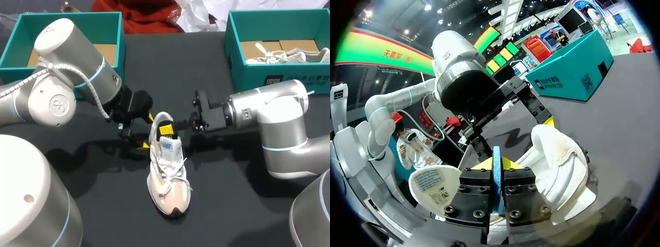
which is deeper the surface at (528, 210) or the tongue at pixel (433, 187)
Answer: The tongue at pixel (433, 187), I'd say.
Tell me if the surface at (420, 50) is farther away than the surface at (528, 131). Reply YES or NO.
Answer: YES
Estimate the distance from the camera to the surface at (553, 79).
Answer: It's 0.315 m away.
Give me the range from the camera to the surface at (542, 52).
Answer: I'd estimate 5.811 m.
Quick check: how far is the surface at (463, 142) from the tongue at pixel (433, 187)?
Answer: ~2.020 m
